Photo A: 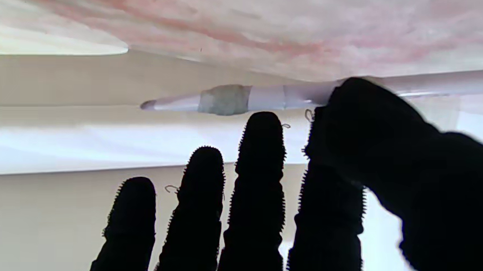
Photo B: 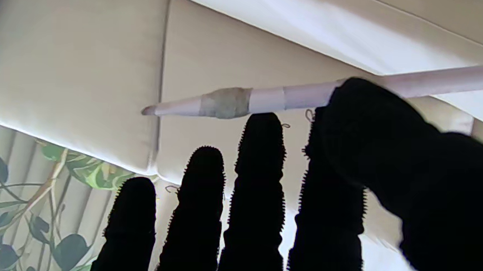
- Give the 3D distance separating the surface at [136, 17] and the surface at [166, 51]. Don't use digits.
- Five centimetres
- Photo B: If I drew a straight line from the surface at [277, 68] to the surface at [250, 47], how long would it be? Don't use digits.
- Four centimetres
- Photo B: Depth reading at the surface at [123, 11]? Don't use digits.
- Thirty-six centimetres
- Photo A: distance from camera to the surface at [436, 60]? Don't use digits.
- Twenty-nine centimetres
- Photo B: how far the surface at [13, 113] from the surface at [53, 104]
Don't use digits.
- Five centimetres
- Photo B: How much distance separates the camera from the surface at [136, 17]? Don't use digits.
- Thirty-six centimetres
